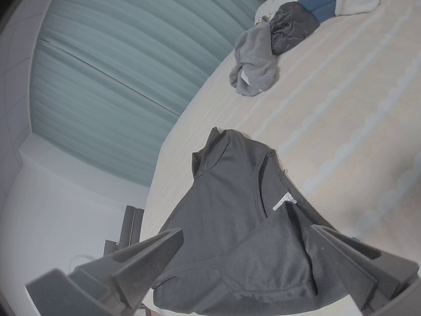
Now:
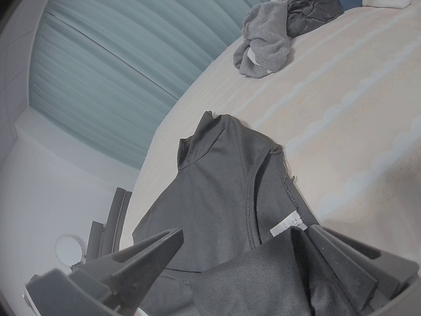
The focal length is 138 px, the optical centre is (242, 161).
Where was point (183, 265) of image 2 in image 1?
[208, 253]
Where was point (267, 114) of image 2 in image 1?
[262, 126]
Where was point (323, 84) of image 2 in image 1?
[302, 99]
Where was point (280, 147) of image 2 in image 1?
[274, 150]
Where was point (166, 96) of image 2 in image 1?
[166, 113]
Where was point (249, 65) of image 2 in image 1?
[243, 85]
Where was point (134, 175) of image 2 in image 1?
[143, 192]
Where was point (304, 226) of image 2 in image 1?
[295, 201]
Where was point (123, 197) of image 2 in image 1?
[133, 214]
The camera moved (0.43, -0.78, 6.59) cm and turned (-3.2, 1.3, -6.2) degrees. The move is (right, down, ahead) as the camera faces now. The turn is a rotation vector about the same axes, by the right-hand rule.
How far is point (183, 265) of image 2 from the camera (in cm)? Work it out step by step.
In image 1: (208, 253)
Lens distortion: too large to triangulate
Depth by eye ≈ 18.0 cm
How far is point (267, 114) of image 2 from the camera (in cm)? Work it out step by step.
In image 1: (262, 126)
Lens distortion: small
Without the rotation = (262, 126) rotated by (3.2, -1.3, 6.2) degrees = (263, 120)
Shift in y = 120 − 114 = 6 px, too small to triangulate
Depth by eye ≈ 21.0 cm
